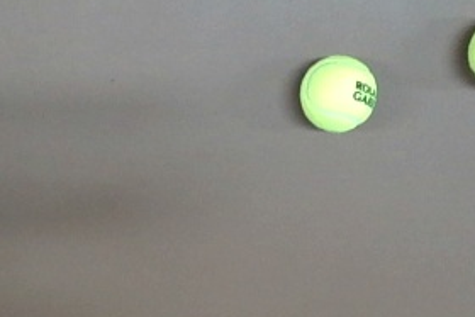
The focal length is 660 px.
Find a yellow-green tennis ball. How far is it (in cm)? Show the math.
Pixel: (340, 83)
Opposite edges: (338, 56), (338, 131)
Apparent size = 131 - 56 = 75 px
Actual size ~ 6.6 cm
Distance = focal length * actual size / apparent size = 660 * 6.6 / 75 = 58.1 cm
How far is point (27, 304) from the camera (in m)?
0.683
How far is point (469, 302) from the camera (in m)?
0.668
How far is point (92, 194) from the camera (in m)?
0.656
